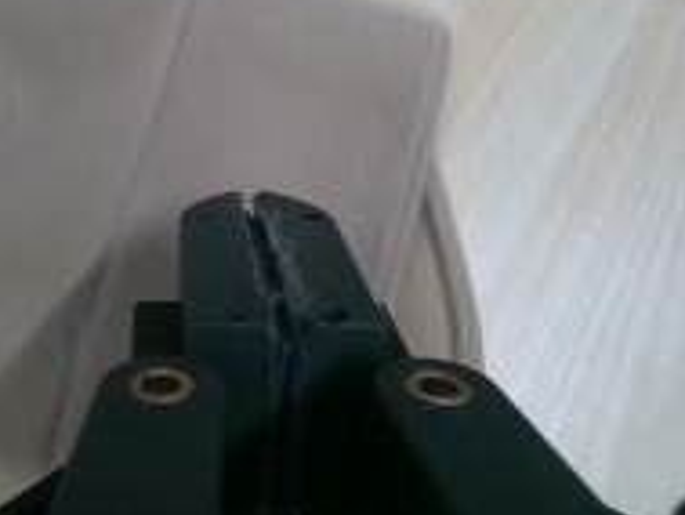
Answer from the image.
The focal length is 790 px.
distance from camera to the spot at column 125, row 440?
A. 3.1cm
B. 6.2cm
B
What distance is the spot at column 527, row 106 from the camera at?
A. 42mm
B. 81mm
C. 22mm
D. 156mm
D
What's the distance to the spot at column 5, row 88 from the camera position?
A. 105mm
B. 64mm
A
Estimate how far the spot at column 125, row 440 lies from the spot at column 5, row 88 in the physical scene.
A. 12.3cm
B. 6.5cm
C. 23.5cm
B
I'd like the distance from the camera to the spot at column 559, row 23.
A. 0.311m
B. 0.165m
B
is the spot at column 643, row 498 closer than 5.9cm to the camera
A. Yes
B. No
B
